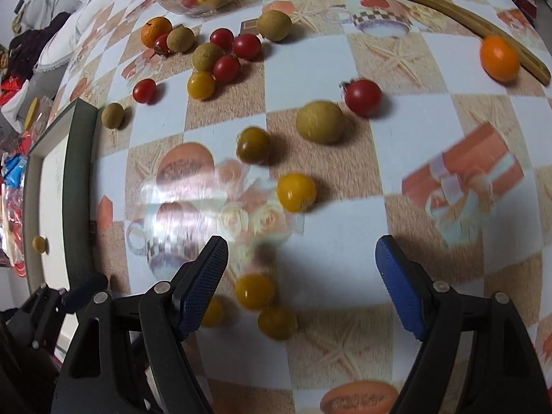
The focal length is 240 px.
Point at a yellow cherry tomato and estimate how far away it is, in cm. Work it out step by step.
Pixel: (297, 190)
Opposite edges: (276, 192), (316, 192)
Apparent size = 316 - 276 = 40 px
True size ≈ 2.1 cm
Distance = focal length × true size / apparent size = 240 × 2.1 / 40 = 12.6 cm
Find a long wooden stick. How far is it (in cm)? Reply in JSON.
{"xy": [471, 21], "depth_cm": 13.6}
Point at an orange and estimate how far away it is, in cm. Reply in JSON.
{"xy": [158, 26], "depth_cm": 16.9}
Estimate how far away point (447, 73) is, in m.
0.140
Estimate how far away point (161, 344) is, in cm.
4.5
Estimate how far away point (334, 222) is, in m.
0.131
